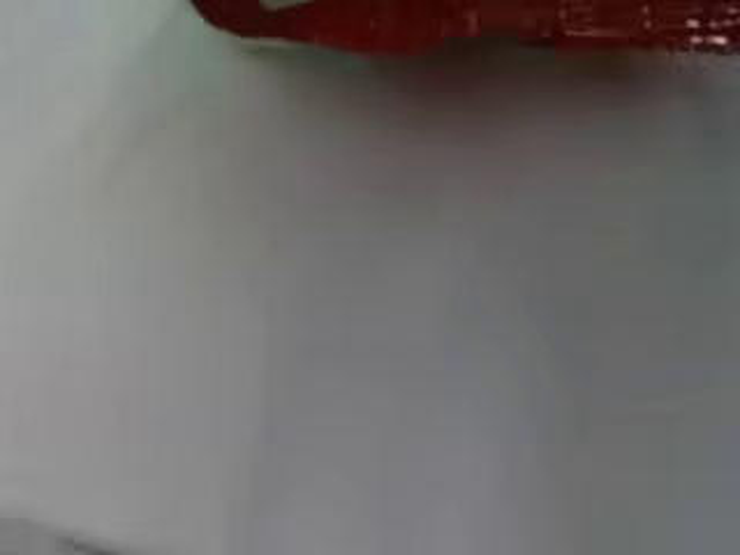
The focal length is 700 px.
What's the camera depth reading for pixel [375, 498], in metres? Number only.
0.228
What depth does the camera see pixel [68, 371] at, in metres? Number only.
0.247
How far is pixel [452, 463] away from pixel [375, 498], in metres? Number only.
0.028
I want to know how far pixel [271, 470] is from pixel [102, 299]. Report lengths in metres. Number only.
0.092
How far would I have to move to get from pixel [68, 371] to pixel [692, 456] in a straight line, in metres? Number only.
0.217
